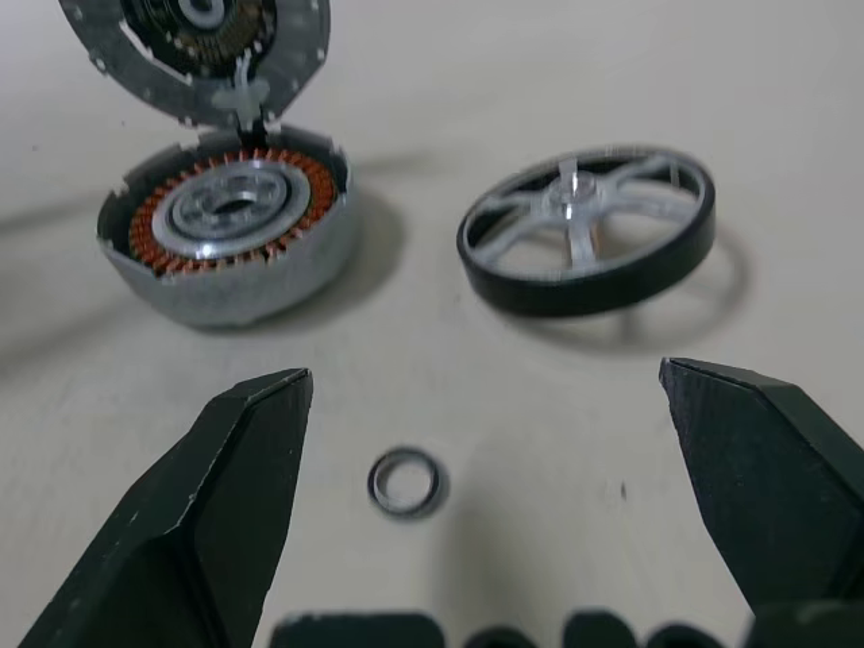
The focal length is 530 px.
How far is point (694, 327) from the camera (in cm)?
16.9
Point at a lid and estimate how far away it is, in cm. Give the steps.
Location: (220, 64)
Opposite edges: (96, 64), (320, 64)
Apparent size = 320 − 96 = 224 px
True size ≈ 7.7 cm
Depth = focal length × true size / apparent size = 530 × 7.7 / 224 = 18.2 cm
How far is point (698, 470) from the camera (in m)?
0.089
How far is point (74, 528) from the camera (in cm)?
14.9
